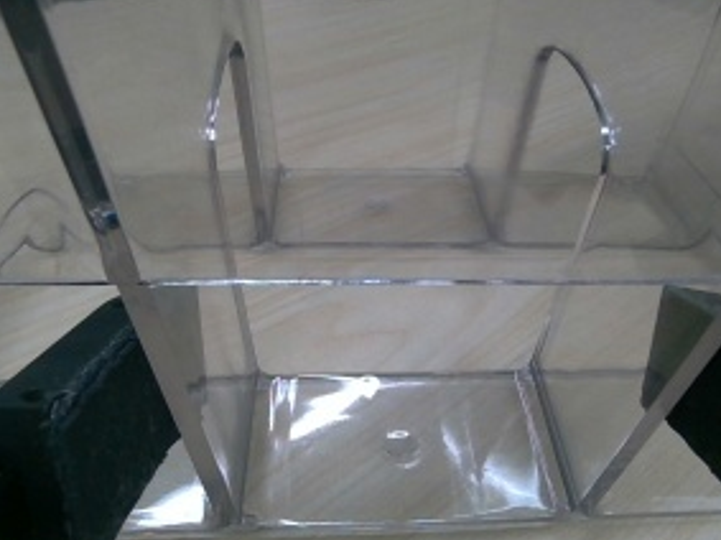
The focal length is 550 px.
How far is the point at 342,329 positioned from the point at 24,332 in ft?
0.320

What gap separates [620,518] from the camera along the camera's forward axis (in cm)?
13.0

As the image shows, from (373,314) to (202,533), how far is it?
8.1 cm

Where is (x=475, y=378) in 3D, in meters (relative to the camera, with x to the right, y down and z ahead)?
(0.033, 0.031, 0.160)

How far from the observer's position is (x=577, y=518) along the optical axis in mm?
130

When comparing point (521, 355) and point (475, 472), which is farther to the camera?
point (521, 355)

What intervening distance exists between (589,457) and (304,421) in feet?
0.235

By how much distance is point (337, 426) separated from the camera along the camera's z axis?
0.147 m

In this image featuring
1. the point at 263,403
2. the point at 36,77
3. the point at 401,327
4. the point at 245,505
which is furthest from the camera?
the point at 401,327

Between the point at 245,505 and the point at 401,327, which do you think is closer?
the point at 245,505

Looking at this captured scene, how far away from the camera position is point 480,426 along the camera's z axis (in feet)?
0.472

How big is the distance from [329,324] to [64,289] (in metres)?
0.089

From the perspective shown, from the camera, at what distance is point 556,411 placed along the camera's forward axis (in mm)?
145

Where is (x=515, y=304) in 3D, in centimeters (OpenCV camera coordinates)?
(5.1, 1.1, 18.1)

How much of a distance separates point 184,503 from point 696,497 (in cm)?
12.3

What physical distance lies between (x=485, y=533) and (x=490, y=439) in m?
0.023

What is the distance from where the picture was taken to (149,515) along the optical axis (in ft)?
0.397

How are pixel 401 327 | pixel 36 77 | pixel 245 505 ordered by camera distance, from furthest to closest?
pixel 401 327, pixel 245 505, pixel 36 77

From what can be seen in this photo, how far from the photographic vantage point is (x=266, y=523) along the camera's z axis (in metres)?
0.126

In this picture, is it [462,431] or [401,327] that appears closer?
[462,431]

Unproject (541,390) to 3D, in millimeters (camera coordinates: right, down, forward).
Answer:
(51, 34, 153)

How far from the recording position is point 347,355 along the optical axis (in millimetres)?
166

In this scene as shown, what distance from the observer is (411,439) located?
0.145 m
